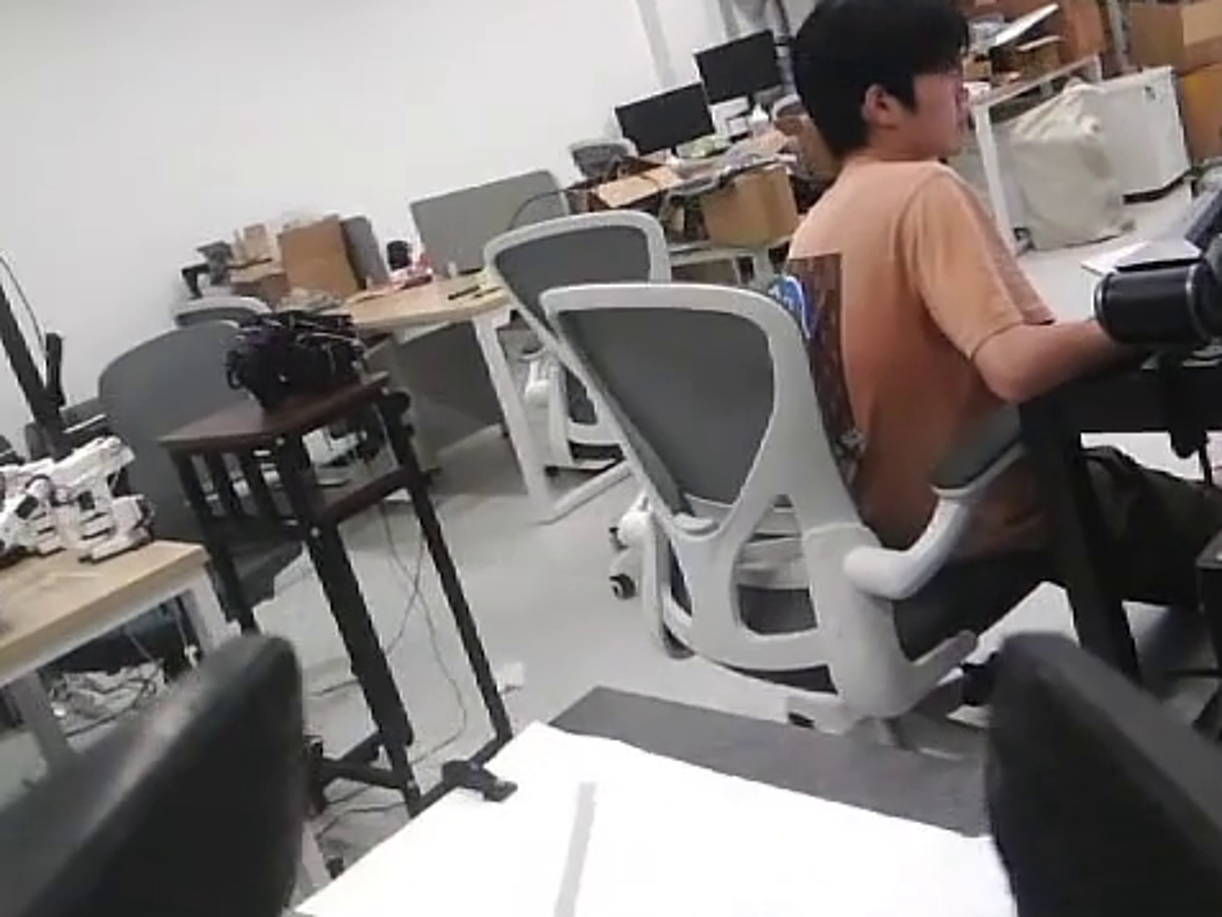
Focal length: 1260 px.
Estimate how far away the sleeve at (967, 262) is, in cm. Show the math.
True size ≈ 12.2 cm
Opposite edges: (917, 294), (1002, 241)
Size in pixels = √((1002 − 917)² + (294 − 241)²) = 100 px
Depth = focal length × true size ÷ size in pixels = 1260 × 12.2 ÷ 100 = 153.7 cm
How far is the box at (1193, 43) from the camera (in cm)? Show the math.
True size ≈ 28.8 cm
Opposite edges: (1188, 2), (1196, 68)
Size in pixels = √((1196 − 1188)² + (68 − 2)²) = 66 px
Depth = focal length × true size ÷ size in pixels = 1260 × 28.8 ÷ 66 = 549.8 cm
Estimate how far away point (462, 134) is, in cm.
567.1
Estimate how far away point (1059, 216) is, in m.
5.245
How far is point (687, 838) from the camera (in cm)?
83.6
